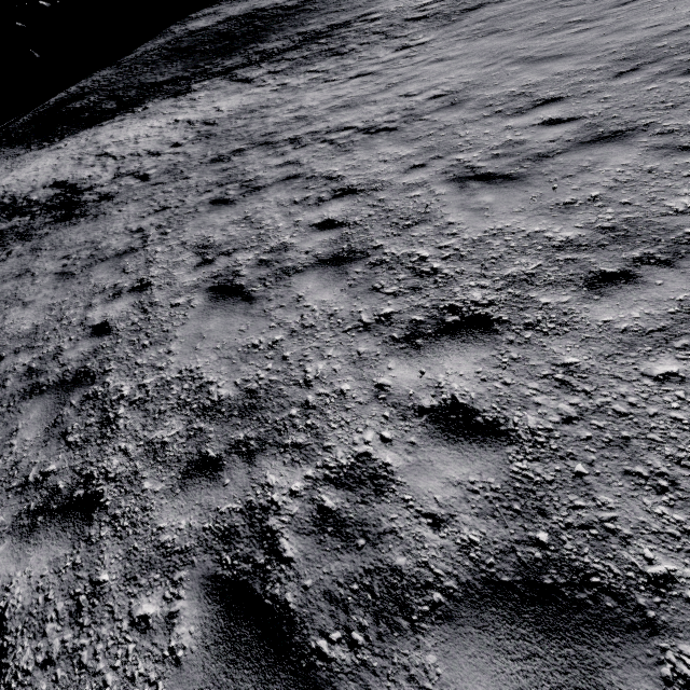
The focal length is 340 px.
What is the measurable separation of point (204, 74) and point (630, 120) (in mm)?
31056

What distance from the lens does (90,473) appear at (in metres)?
3.58

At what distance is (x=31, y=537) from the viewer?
10.8 feet

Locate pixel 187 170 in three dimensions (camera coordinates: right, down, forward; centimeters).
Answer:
(-528, -582, 1153)

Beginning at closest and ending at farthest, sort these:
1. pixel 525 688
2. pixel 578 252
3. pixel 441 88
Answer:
pixel 525 688, pixel 578 252, pixel 441 88

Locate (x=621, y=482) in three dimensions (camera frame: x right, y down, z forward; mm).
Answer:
(1691, 840, 2109)

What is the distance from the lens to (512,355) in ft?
9.64

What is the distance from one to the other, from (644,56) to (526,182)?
4724mm

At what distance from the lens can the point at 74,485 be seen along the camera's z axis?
3.54m

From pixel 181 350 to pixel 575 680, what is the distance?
459 cm

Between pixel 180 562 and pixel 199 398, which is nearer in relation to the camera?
pixel 180 562

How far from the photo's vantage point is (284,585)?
232 centimetres

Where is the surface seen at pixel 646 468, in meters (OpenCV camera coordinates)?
(1.85, 0.76, 2.12)

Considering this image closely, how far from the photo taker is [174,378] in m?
4.18

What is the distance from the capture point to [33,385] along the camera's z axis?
5164 mm

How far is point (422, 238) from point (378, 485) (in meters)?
3.25

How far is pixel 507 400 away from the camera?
2.68m

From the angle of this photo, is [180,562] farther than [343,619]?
Yes

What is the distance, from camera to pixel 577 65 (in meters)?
7.17

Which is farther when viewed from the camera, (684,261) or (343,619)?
(684,261)

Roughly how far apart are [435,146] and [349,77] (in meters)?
10.8

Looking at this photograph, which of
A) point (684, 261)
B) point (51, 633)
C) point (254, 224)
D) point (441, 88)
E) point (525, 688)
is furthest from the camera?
point (441, 88)

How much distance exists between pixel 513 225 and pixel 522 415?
2.61 m
